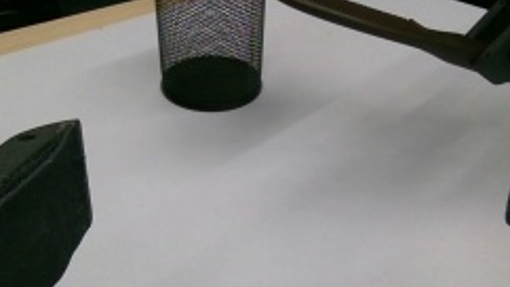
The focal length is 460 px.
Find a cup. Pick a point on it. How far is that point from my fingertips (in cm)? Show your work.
Where the fingertips would meet: pixel (310, 147), depth ≈ 11.2 cm
Cup: pixel (209, 30), depth ≈ 31.3 cm
Ahead = object depth - fingertip depth = 31.3 - 11.2 = 20.1 cm
Right of the fingertips ≈ -5.1 cm
Down from the fingertips ≈ -7.6 cm
Total distance = √(ahead² + right² + down²) = √(20.1² + (-5.1)² + (-7.6)²) = 22.1 cm
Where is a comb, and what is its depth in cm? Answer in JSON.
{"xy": [361, 15], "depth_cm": 24.7}
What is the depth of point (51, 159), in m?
0.078
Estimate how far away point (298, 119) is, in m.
0.349
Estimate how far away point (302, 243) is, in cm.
25.0
